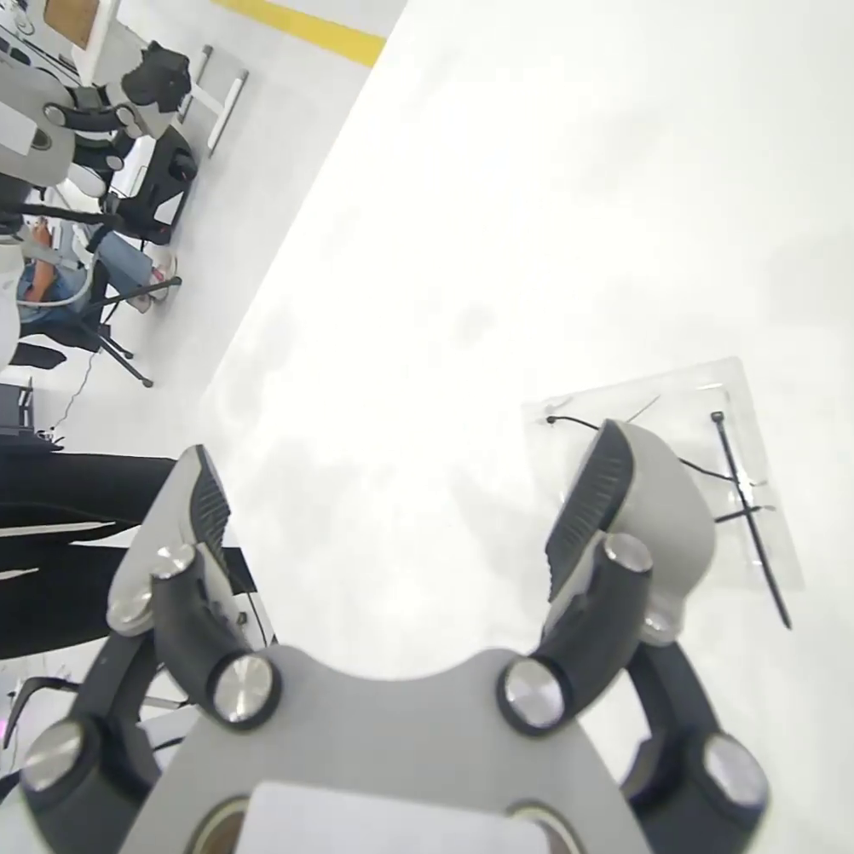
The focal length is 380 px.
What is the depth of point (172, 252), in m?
2.42
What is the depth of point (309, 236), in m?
0.42
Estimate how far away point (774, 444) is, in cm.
17.4
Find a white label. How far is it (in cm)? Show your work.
Pixel: (308, 842)
Endpoints: (239, 841), (546, 841)
Size in the image = 546 − 239 = 307 px
True size ≈ 3.4 cm
Distance = focal length × true size / size in the image = 380 × 3.4 / 307 = 4.2 cm
